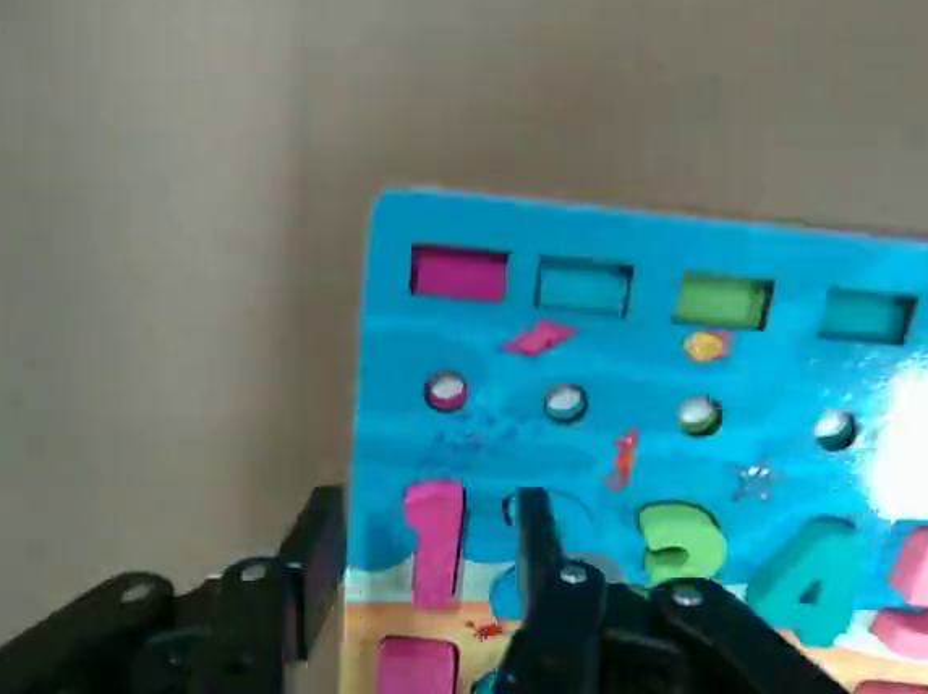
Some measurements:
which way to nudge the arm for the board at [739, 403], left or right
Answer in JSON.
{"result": "right"}
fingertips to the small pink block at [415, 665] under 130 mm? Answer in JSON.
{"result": true}
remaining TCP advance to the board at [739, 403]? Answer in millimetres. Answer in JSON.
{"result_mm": 19}
